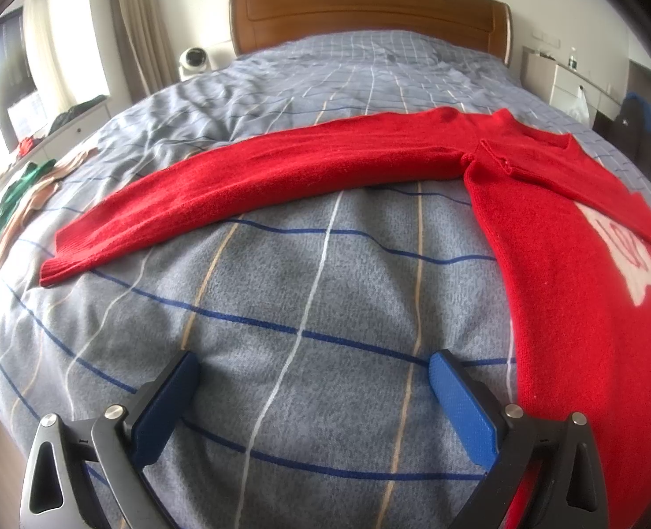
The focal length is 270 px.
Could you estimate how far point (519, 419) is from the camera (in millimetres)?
53

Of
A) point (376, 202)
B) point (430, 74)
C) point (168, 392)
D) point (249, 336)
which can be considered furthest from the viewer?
point (430, 74)

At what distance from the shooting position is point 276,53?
3.438 feet

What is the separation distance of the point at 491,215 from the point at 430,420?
0.382 feet

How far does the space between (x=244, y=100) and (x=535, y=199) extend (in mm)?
378

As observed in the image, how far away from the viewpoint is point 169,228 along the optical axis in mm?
137

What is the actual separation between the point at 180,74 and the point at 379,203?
6.873 ft

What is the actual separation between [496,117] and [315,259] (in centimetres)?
33.2

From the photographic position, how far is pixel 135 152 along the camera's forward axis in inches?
10.20

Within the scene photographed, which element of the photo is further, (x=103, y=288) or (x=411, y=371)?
(x=103, y=288)

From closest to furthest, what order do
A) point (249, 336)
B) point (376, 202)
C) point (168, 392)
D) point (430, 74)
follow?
point (168, 392) < point (249, 336) < point (376, 202) < point (430, 74)

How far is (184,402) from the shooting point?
7.7 cm

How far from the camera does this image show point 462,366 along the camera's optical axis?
0.267 ft

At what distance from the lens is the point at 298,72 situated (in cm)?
57.1

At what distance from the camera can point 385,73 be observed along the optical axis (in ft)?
1.683

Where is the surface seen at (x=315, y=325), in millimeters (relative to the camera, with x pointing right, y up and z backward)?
(-4, -22, -98)

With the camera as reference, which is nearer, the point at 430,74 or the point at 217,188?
the point at 217,188

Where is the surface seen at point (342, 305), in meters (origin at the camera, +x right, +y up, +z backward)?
(0.007, -0.016, -0.103)

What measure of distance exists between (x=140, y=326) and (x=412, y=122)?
277mm

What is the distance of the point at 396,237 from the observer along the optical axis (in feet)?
0.419

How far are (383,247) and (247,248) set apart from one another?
0.063 meters

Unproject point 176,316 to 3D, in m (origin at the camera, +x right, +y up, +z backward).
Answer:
(-0.062, -0.021, -0.101)
